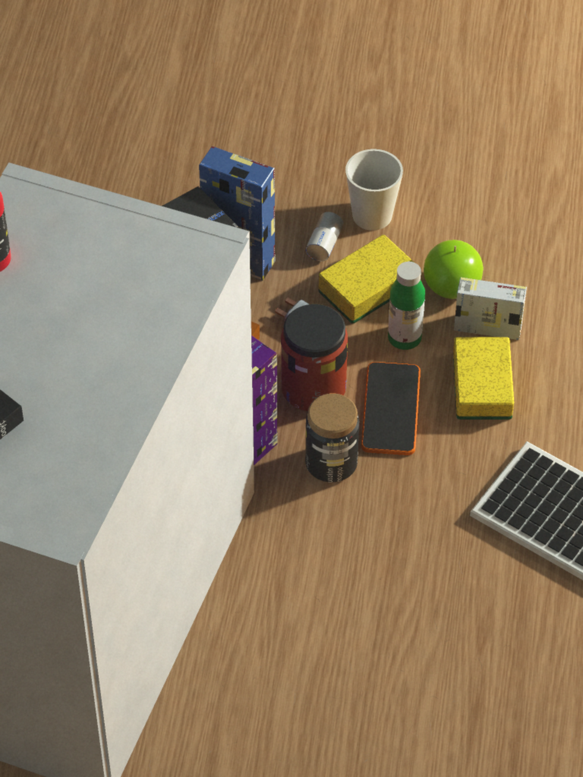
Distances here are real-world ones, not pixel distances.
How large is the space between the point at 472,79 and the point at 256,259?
482 mm

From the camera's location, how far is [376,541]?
2.83 metres

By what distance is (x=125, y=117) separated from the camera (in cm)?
326.8

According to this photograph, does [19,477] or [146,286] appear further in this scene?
[146,286]

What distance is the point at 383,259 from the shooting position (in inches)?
120.44

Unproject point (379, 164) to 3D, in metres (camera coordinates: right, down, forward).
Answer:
(0.118, -0.301, 3.121)

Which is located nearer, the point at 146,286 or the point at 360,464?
the point at 146,286

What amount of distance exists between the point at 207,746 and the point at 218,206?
0.73 metres

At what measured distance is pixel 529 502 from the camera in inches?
112.17

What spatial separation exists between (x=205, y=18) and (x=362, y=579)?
0.99 metres

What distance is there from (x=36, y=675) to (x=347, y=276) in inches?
32.10

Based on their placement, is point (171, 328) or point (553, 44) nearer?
point (171, 328)

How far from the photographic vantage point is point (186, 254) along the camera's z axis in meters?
2.48

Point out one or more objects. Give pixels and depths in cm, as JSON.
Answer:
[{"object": "battery", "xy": [324, 236], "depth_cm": 309.1}, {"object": "sponge", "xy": [483, 378], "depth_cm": 294.5}]

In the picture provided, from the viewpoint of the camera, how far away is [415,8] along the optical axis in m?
3.40

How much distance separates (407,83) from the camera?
10.855 ft

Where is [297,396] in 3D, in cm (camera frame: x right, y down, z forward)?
(0.7, 1.0, 293.1)

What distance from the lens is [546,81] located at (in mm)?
3312
